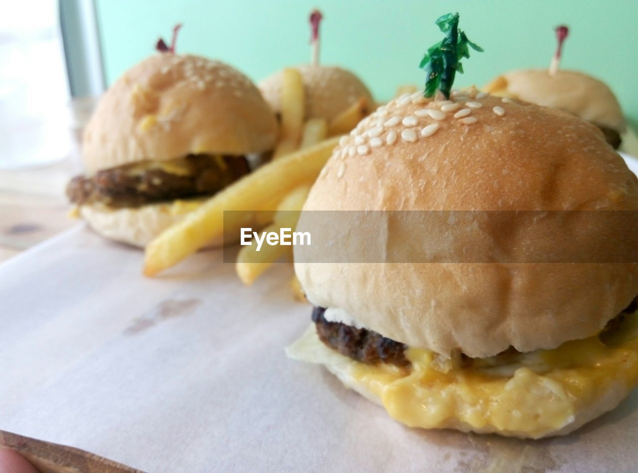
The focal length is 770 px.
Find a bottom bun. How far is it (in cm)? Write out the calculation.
Location: (139, 221)
Edge pixels: (88, 222), (222, 237)
Span in pixels = sqrt((222 - 88)^2 + (237 - 222)^2) = 135 px
Physical span ≈ 4.9 cm
Distance = focal length * physical span / span in pixels = 770 * 4.9 / 135 = 27.9 cm
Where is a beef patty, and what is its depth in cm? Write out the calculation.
Location: (157, 181)
Edge pixels: (68, 194), (248, 168)
Span in pixels = sqrt((248 - 68)^2 + (194 - 168)^2) = 182 px
Physical span ≈ 6.8 cm
Distance = focal length * physical span / span in pixels = 770 * 6.8 / 182 = 28.8 cm
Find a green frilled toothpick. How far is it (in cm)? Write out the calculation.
Location: (446, 57)
Edge pixels: (432, 96), (458, 14)
Span in pixels = sqrt((458 - 432)^2 + (96 - 14)^2) = 86 px
Physical span ≈ 2.1 cm
Distance = focal length * physical span / span in pixels = 770 * 2.1 / 86 = 18.8 cm
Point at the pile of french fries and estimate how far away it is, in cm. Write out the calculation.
Location: (263, 189)
Edge pixels: (155, 274), (362, 98)
Span in pixels = sqrt((362 - 155)^2 + (274 - 98)^2) = 272 px
Physical span ≈ 9.3 cm
Distance = focal length * physical span / span in pixels = 770 * 9.3 / 272 = 26.3 cm
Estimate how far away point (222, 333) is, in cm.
24.1
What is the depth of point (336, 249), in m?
0.20
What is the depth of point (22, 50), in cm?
37.8
